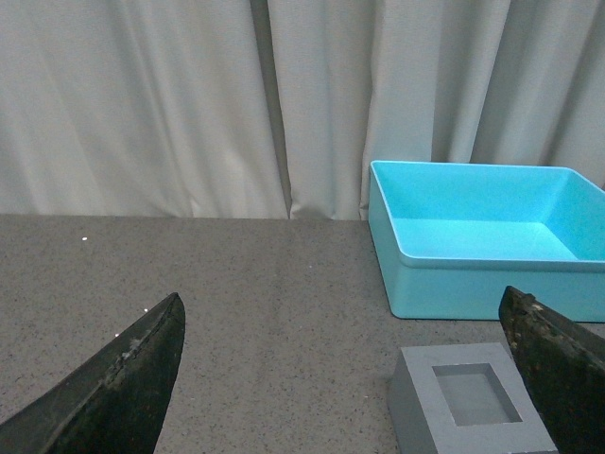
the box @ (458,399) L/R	Right.
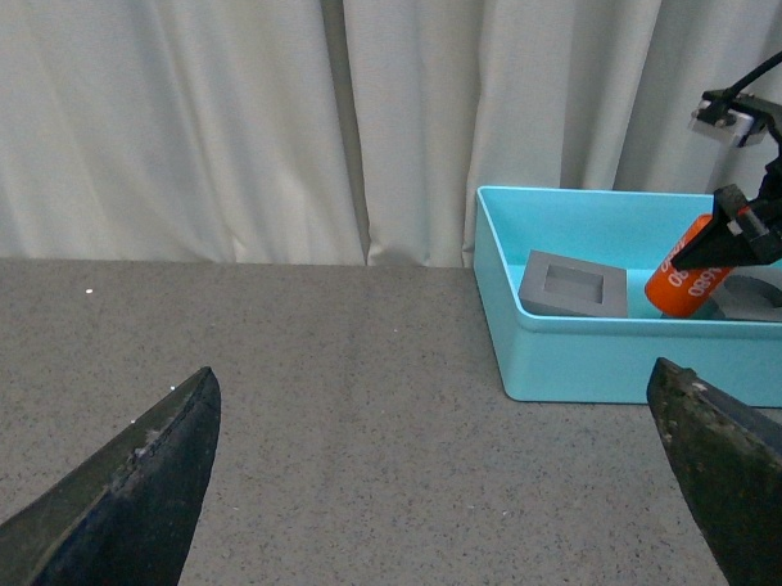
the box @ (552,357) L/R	Right.
